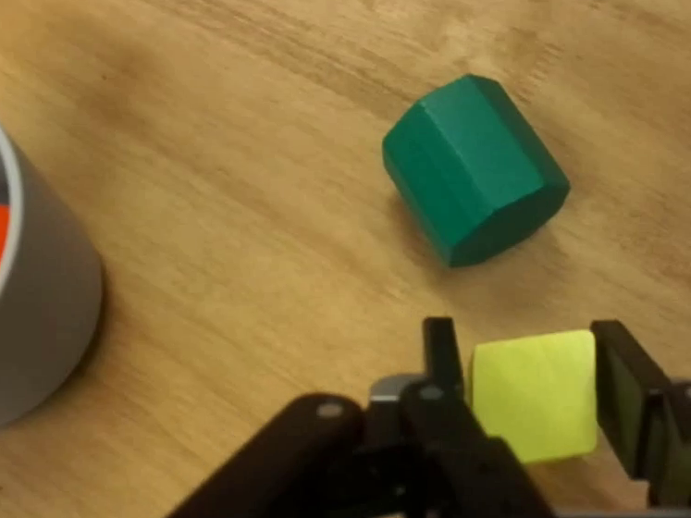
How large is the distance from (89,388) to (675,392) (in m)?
0.154

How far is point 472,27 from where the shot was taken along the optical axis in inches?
8.85

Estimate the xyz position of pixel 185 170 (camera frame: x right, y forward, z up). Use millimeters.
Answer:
(-49, 217, 27)

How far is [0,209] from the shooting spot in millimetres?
183

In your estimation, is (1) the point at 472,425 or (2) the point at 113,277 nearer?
(1) the point at 472,425

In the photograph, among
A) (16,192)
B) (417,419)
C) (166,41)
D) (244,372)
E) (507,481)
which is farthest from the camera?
(166,41)

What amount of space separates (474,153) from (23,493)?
151 millimetres

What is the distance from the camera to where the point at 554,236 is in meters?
0.198

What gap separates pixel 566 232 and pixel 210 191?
109mm

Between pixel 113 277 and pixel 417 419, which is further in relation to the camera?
pixel 113 277

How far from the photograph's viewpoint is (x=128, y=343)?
200 mm

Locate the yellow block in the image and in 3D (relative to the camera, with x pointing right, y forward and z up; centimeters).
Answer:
(535,397), at (4.3, 15.0, -3.1)

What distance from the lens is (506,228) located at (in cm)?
17.8

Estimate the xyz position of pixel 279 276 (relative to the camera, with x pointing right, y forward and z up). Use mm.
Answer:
(-19, 202, -5)

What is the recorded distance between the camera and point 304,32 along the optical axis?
230 millimetres

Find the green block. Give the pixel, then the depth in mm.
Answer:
[471,169], 167 mm

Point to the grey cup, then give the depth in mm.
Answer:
[60,316], 174 mm

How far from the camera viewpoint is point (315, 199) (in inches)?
8.25

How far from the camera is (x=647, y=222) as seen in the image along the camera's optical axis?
19.7 cm

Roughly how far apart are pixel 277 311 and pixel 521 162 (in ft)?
0.267
